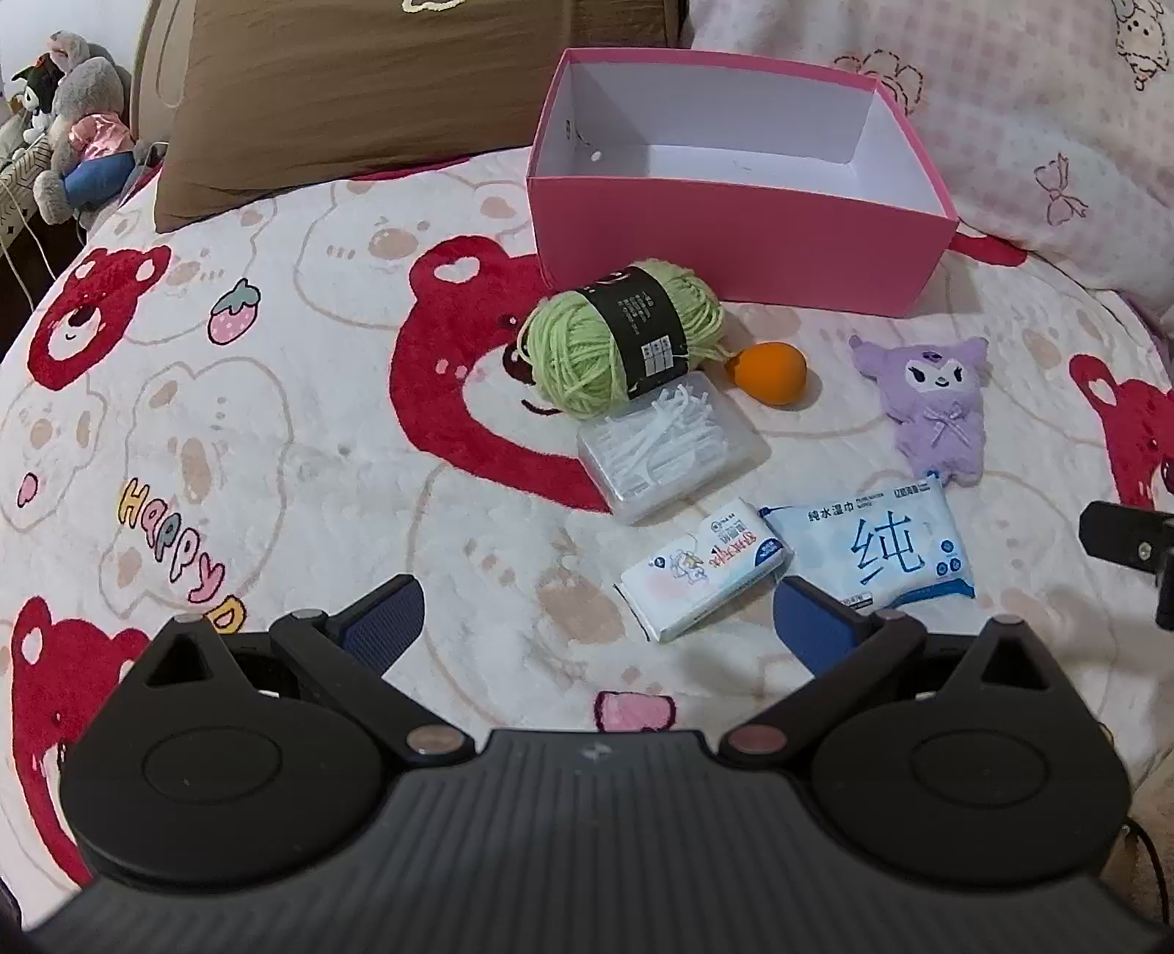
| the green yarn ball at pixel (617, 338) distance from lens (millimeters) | 296 |
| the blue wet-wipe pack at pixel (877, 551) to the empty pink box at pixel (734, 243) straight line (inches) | 8.3 |
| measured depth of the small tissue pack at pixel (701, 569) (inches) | 10.8 |
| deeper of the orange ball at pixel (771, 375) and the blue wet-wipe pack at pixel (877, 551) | orange ball |
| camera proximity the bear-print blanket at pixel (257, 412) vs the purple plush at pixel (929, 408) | purple plush |
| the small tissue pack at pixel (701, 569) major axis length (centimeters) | 8.3 |
